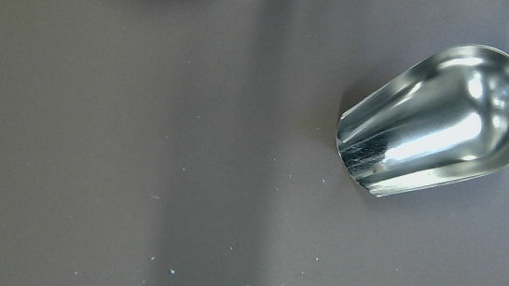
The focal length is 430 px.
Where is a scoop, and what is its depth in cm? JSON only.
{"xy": [438, 122], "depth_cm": 33.8}
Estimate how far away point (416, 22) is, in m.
0.362
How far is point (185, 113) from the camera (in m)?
0.361
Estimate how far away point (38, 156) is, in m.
0.360
